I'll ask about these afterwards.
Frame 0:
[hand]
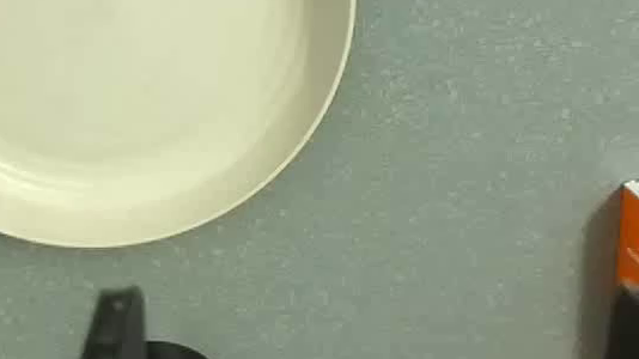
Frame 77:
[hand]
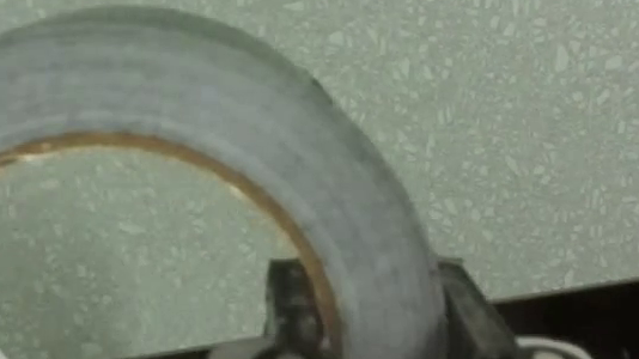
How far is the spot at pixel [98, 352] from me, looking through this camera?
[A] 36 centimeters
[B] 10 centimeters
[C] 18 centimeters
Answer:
A
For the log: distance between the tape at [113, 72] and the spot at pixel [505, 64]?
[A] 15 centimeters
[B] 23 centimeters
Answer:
B
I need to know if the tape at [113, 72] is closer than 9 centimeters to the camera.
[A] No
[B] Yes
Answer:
A
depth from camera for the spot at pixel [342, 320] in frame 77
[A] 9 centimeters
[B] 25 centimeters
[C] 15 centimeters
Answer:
C
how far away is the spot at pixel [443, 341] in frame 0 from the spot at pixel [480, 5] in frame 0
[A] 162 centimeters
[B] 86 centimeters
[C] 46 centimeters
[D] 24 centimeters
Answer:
D
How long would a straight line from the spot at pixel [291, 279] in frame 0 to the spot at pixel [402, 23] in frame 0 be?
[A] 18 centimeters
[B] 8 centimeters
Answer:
A
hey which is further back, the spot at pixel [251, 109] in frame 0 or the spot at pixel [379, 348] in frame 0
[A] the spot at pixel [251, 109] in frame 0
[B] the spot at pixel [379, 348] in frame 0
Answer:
B
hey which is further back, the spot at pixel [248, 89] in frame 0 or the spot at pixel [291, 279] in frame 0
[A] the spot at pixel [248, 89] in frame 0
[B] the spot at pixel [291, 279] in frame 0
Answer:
B
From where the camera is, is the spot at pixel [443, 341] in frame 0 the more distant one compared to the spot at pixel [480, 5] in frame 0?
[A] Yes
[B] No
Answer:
A
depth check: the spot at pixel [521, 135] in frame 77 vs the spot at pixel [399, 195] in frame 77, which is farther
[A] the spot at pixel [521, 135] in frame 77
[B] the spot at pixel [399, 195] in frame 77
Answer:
A
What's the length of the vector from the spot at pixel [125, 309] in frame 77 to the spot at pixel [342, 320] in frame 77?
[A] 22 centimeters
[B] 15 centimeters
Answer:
A
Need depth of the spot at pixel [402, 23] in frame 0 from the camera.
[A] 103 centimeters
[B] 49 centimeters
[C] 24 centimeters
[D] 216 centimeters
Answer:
B
